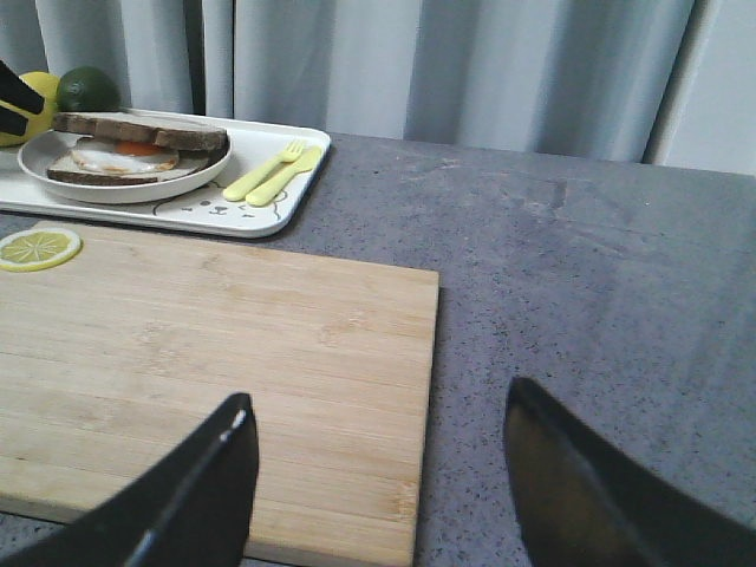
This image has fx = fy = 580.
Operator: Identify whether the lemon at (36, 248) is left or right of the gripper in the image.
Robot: In this image, the lemon at (36, 248) sits on the gripper's left.
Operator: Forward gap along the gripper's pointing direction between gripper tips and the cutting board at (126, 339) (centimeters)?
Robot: Only counting the approach direction, the cutting board at (126, 339) is forward of the fingertip plane by 22.1 cm.
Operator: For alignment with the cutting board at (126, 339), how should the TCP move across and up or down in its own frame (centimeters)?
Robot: To center the cutting board at (126, 339) on the tool axis, the gripper moves 15.6 cm left and 9.5 cm down.
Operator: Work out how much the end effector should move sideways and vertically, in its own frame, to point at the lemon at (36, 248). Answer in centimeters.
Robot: To center the lemon at (36, 248) on the tool axis, the gripper moves 25.4 cm left and 6.6 cm down.
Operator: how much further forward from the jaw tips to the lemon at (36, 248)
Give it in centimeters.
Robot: Ignoring sideways offset, the lemon at (36, 248) is ahead of the fingertips along the gripper's pointing direction by 31.1 cm.
